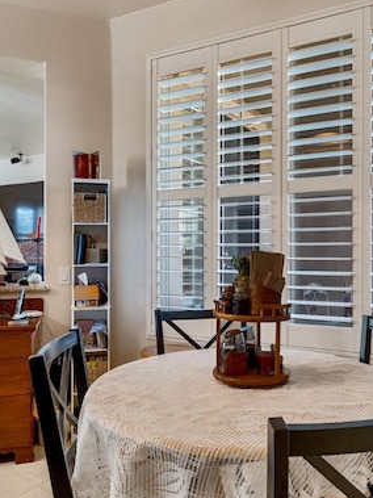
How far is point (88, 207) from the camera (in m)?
3.102
